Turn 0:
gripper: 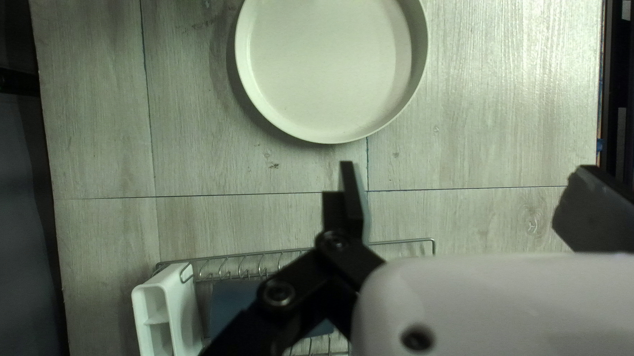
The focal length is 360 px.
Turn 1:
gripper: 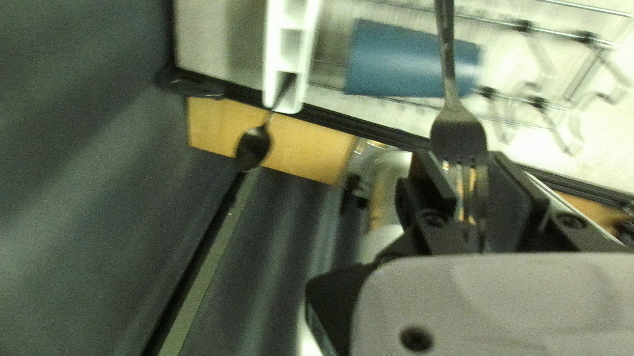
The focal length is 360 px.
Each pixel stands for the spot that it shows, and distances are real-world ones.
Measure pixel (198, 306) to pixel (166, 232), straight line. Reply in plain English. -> The segment joining pixel (198, 306) and pixel (166, 232) has a length of 15.7 cm.
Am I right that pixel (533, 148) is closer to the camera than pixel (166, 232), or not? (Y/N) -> Y.
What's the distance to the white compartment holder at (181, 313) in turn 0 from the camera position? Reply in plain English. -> The white compartment holder at (181, 313) in turn 0 is at a depth of 46.8 cm.
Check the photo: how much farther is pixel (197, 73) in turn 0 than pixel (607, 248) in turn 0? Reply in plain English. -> Seen from the camera, pixel (197, 73) in turn 0 lies further off than pixel (607, 248) in turn 0 by about 37.0 cm.
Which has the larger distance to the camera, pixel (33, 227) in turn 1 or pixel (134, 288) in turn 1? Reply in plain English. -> Comparing how far pixel (33, 227) in turn 1 and pixel (134, 288) in turn 1 are from the camera, the farther is pixel (134, 288) in turn 1.
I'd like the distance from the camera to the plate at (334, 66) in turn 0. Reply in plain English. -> The plate at (334, 66) in turn 0 lies at roughly 48.0 cm from the camera.
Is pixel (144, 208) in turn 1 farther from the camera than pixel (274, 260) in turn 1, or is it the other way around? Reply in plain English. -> Between pixel (144, 208) in turn 1 and pixel (274, 260) in turn 1, the object deeper in the scene is pixel (274, 260) in turn 1.
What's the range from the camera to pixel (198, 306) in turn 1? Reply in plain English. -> Measured from the camera, pixel (198, 306) in turn 1 is 62.9 cm away.
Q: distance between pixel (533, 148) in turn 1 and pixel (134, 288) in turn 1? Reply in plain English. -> The distance from pixel (533, 148) in turn 1 to pixel (134, 288) in turn 1 is 59.1 cm.
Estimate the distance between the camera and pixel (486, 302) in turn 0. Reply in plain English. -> Looking through the camera, pixel (486, 302) in turn 0 is about 7.0 cm away.
